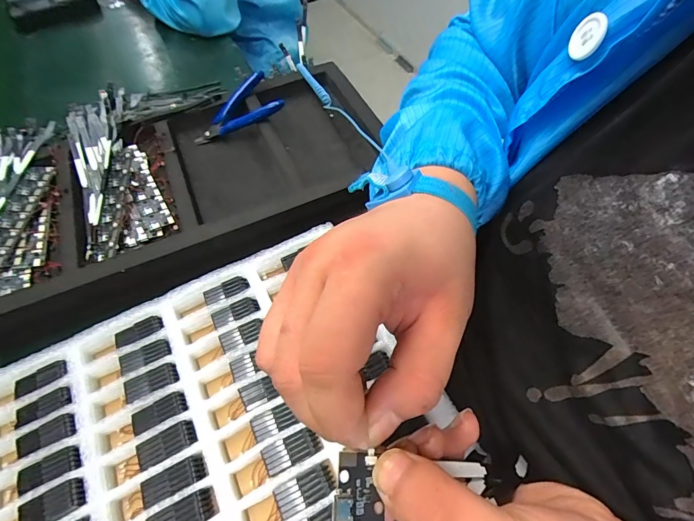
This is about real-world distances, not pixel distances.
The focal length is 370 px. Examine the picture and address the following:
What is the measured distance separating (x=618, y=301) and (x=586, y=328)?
0.022 m

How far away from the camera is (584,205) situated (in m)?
0.197

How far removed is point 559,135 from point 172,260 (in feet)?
1.121

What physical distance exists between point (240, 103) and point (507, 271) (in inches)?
14.97

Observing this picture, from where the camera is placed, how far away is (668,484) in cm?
17.5

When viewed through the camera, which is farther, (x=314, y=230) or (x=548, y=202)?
(x=314, y=230)

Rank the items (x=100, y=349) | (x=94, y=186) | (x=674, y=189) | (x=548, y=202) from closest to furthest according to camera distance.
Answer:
(x=674, y=189)
(x=548, y=202)
(x=100, y=349)
(x=94, y=186)

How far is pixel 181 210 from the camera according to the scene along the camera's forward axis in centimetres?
39.4

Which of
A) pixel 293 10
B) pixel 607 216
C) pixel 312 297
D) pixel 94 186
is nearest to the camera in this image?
pixel 312 297

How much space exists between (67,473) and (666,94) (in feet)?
1.370

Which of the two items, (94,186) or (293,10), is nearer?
(94,186)

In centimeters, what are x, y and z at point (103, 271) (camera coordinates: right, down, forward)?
(-23.1, 1.1, 34.9)

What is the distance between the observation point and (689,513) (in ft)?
0.545

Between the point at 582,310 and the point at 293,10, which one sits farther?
the point at 293,10

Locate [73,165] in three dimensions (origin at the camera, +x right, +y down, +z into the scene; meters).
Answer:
(-0.314, -0.109, 0.423)

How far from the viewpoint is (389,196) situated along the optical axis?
0.674 feet

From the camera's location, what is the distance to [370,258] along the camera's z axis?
13.6 cm

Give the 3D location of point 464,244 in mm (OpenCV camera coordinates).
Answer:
(55, -8, 173)

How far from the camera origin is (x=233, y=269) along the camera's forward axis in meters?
0.340

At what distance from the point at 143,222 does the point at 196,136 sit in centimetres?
14.7

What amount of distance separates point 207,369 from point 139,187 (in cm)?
22.7

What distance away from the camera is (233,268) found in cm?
34.0

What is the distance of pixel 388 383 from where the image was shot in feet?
0.469
